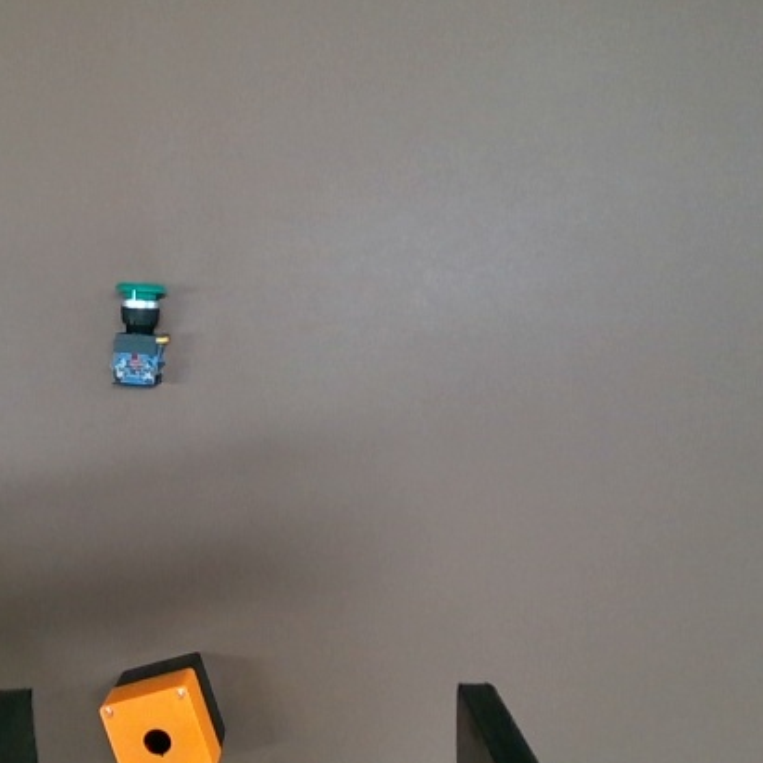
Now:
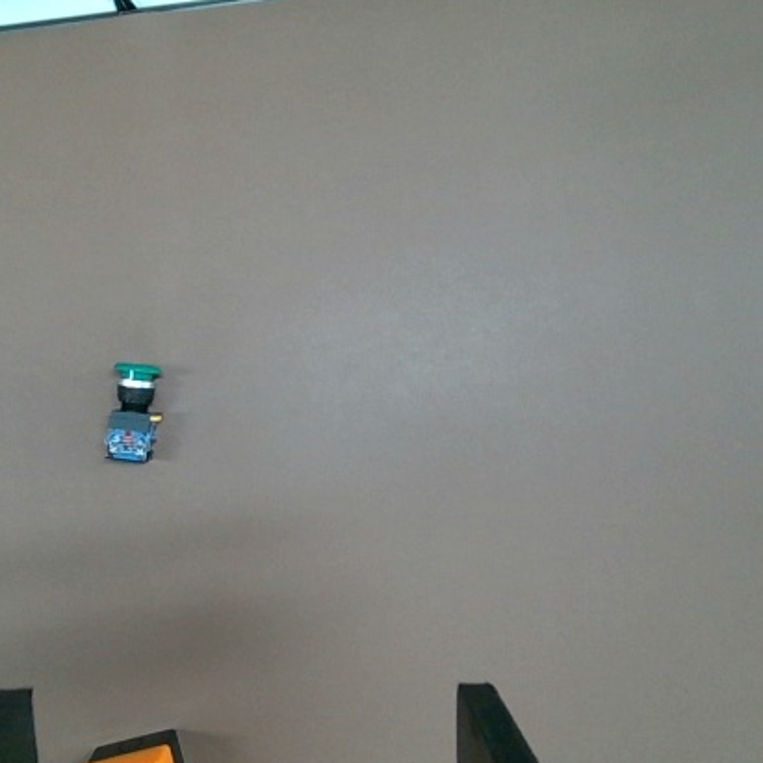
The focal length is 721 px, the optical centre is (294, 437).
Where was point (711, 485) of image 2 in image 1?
[754, 390]
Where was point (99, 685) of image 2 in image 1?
[122, 612]
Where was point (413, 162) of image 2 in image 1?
[427, 45]
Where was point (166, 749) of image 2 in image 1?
[190, 672]
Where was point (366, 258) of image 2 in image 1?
[379, 157]
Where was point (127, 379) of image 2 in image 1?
[130, 300]
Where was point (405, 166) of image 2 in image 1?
[419, 50]
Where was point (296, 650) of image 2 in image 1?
[317, 572]
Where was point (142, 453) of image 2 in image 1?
[149, 377]
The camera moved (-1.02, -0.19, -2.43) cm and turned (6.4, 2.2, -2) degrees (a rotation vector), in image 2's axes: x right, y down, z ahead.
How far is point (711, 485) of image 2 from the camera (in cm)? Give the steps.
In image 1: (754, 390)
Lens distortion: small
Without the rotation = (754, 390) rotated by (-6.4, -2.2, 2) degrees = (716, 486)
Shift in x = 716 - 711 = 5 px, too small to triangulate
Depth by eye ≈ 59.4 cm
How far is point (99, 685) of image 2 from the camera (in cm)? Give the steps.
In image 1: (122, 612)
Lens distortion: small
Without the rotation = (122, 612) rotated by (-6.4, -2.2, 2) degrees = (78, 695)
Shift in x = 78 - 99 = -21 px
Pixels from centre = 78 - 294 = -216 px
Depth = (focal length * move right - pixels from centre * move ahead) / shift = (721 * (-1.02) - (-216) * (-2.43)) / (-21) = (-735.42 - 524.88) / (-21) = -1260.3 / (-21) = 60.0 cm
